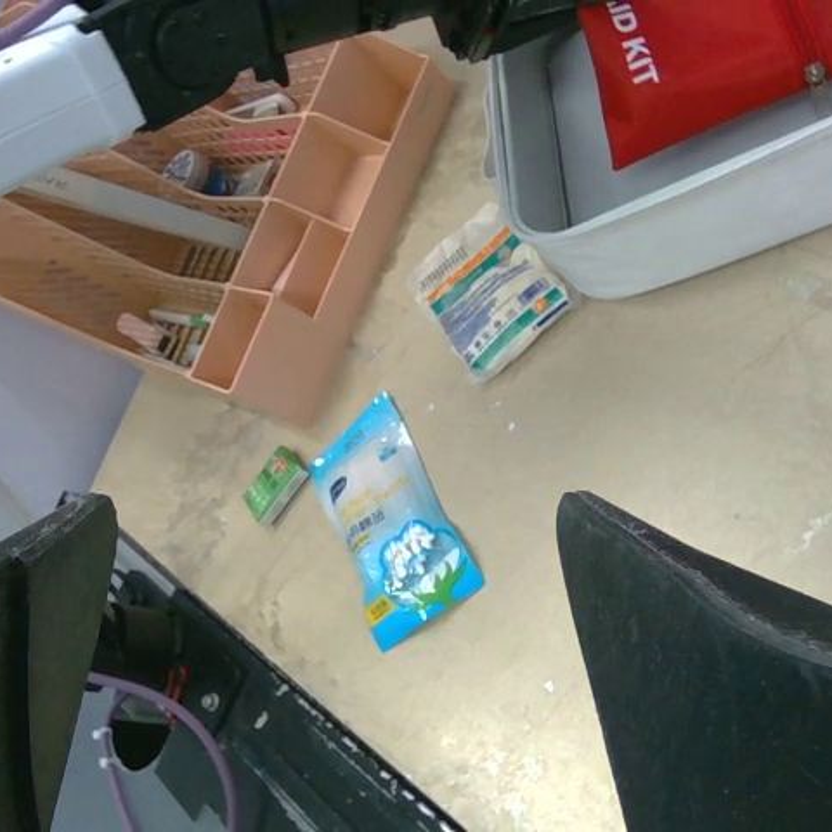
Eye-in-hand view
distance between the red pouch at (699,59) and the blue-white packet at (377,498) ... 332 millimetres
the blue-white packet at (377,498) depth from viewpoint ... 541 millimetres
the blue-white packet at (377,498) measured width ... 74 millimetres
